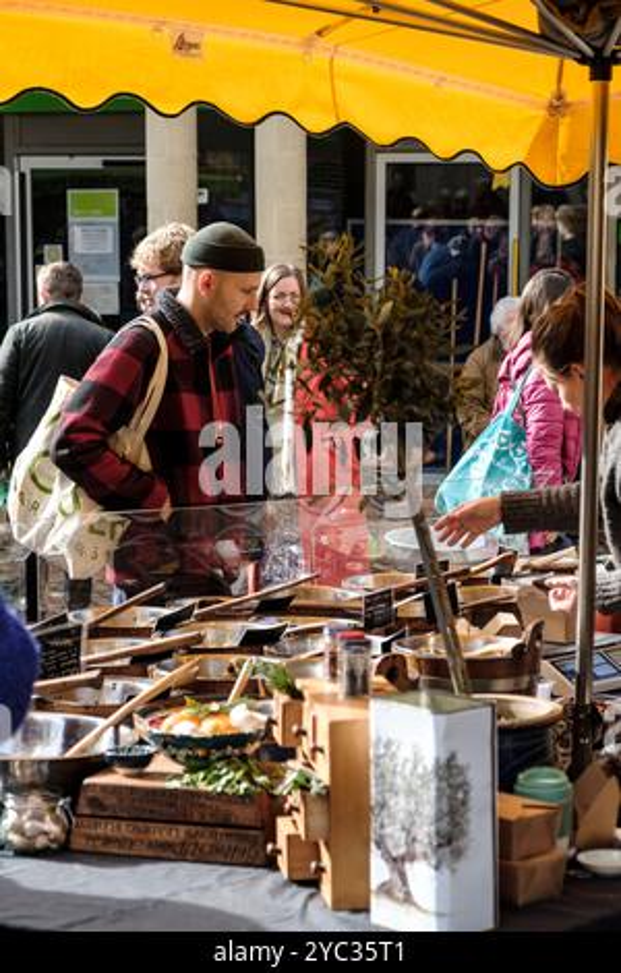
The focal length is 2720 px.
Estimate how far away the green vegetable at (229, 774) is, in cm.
355.6
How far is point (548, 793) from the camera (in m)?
3.333
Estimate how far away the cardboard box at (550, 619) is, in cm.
577.1
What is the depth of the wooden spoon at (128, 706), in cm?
397.1
